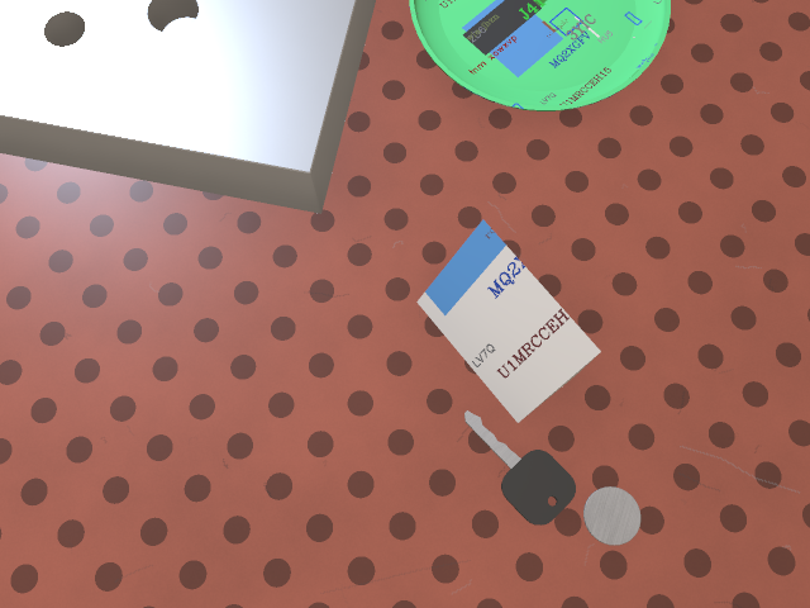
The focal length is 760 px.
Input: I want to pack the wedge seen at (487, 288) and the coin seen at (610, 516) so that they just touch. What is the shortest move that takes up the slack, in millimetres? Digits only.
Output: 42
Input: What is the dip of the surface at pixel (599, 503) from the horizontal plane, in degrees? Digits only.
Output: 0
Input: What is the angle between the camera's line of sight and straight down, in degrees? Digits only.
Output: 17
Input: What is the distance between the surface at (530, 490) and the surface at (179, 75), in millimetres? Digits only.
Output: 233
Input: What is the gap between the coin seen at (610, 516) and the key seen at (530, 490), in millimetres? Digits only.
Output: 6
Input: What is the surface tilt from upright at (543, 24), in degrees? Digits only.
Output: 90
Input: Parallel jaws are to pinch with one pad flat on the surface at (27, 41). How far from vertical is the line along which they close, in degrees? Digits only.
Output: 0
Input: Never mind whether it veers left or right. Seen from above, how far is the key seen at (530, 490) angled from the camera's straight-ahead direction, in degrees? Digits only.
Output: 42
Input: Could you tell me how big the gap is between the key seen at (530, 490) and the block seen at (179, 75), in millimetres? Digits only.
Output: 114
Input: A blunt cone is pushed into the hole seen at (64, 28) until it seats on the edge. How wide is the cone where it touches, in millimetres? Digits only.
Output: 18
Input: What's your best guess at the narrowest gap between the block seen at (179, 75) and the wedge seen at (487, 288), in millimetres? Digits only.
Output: 62
